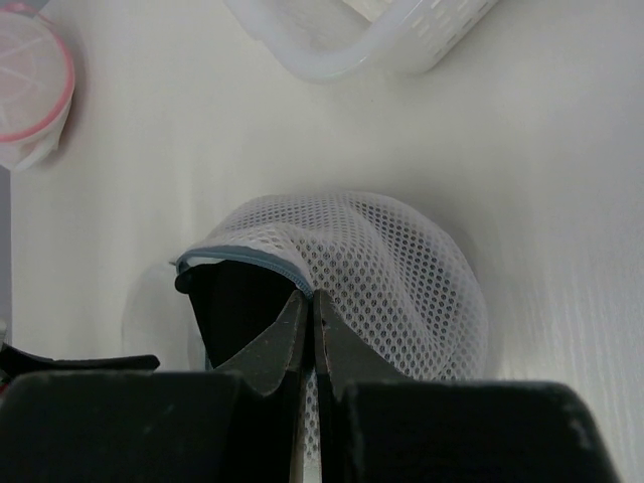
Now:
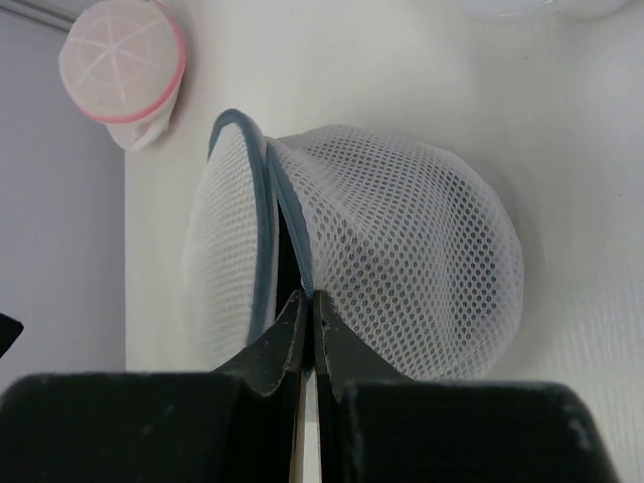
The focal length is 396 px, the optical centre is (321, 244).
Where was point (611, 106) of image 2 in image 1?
[432, 144]
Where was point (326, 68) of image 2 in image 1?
[212, 98]
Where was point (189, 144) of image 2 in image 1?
[82, 165]
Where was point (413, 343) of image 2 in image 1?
hidden
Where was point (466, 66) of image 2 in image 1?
[328, 105]
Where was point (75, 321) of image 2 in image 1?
out of view
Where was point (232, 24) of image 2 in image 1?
[124, 48]
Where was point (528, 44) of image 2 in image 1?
[373, 90]
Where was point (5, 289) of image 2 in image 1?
out of view
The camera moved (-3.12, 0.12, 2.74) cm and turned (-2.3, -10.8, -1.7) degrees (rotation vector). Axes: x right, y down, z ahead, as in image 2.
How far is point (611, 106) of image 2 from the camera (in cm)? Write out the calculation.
In image 1: (432, 144)
Lens distortion: small
With the camera's turn undone = (432, 144) rotated by (2.3, 10.8, 1.7) degrees = (523, 123)
Shift in x = 523 - 611 = -88 px
Pixels from centre = 523 - 321 = 202 px
Depth = (focal length · move right - pixels from centre · move ahead) / shift = (396 · (-3.12) - 202 · 2.74) / (-88) = (-1235.52 - 553.48) / (-88) = -1789 / (-88) = 20.3 cm
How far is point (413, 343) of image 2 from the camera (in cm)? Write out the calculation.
In image 1: hidden, so can't triangulate
Depth ≈ 16.9 cm
